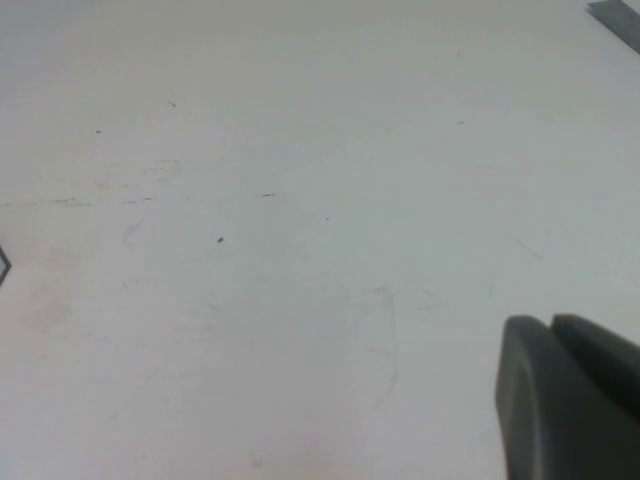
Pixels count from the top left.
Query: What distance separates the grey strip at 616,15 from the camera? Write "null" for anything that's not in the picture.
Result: About 0.549 m.
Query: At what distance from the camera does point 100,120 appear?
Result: About 0.501 m.
